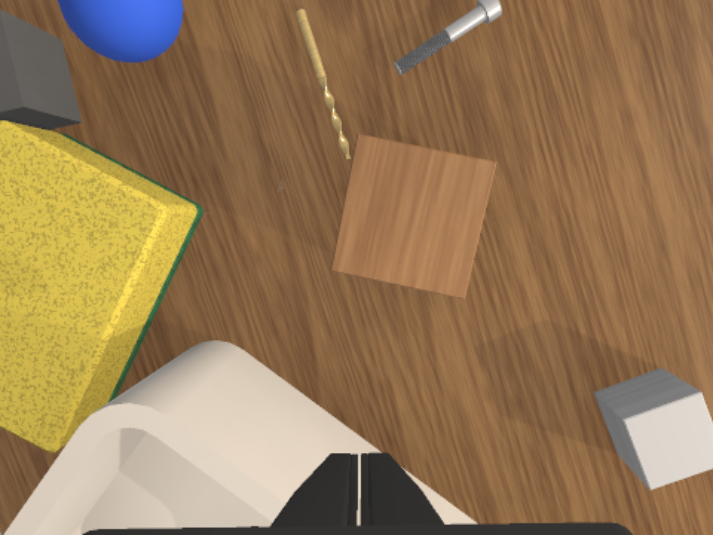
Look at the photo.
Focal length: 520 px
Q1. Which is the far one, the block at <412, 216> or the bolt at <450, 33>?
A1. the bolt

Q2. Estimate the camera's range to the sponge at <46, 284>. (Unit: cm)
A2. approx. 19.2 cm

Q3. How far away from the viewer does the ball at <125, 26> sit? (Unit: cm)
A3. approx. 18.1 cm

Q4. Is the camera closer to the surface at <305, 91> than to the surface at <391, 143>? Answer yes or no.
A4. no

Q5. is the surface at <61, 455> nearer to camera compared to the surface at <649, 486>
Answer yes or no.
A5. yes

